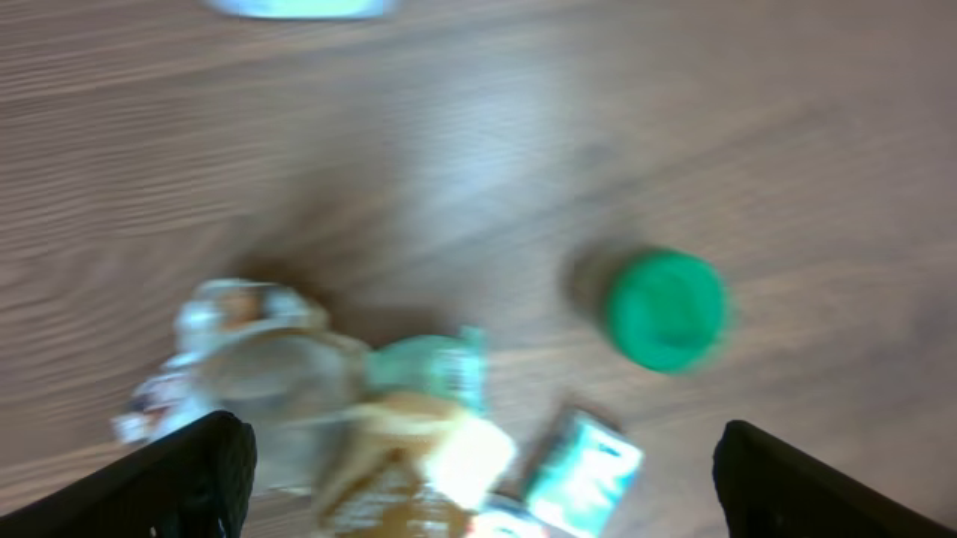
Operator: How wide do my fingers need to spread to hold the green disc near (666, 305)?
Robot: 6.7 centimetres.
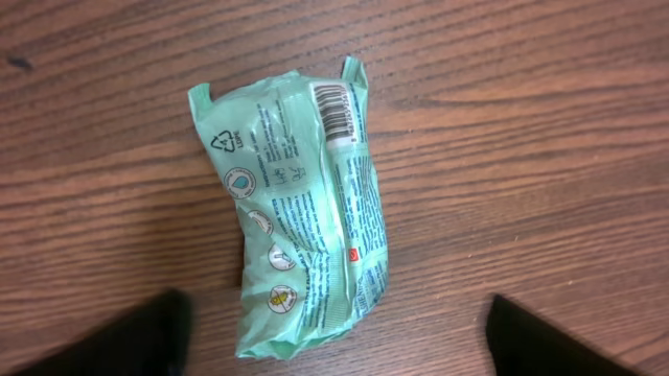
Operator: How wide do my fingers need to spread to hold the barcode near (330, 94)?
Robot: 1.3 centimetres.
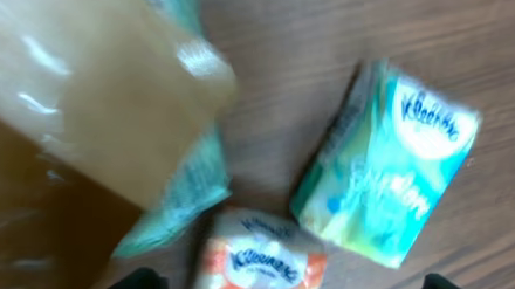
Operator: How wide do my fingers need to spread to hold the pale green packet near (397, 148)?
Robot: 5.1 centimetres.
